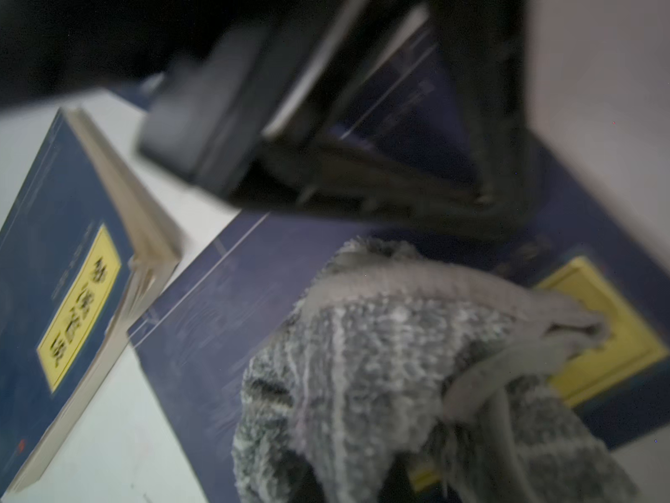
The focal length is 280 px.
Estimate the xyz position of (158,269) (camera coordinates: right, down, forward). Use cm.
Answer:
(-8.9, 0.9, 14.7)

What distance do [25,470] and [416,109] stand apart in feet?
0.962

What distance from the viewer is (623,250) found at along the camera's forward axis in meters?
0.081

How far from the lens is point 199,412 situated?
14.0 centimetres

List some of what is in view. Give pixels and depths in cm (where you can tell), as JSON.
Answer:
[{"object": "grey knitted cloth", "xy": [382, 370]}, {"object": "yellow title label", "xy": [608, 331], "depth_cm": 7.9}]

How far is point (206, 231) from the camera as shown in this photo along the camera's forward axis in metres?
0.144

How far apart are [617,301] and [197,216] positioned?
6.73 inches

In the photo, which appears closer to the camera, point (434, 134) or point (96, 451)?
point (434, 134)

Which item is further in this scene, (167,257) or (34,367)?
(34,367)

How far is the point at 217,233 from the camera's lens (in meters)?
0.141

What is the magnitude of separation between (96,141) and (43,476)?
20.4cm

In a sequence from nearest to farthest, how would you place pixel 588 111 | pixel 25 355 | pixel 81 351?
pixel 588 111, pixel 81 351, pixel 25 355

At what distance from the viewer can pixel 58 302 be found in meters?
0.173

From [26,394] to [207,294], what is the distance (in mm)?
150

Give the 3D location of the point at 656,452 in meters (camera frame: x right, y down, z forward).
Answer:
(0.095, 0.055, 0.079)

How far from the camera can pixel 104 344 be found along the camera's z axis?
157 millimetres

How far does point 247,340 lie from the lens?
0.427 feet

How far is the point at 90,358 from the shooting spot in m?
0.159
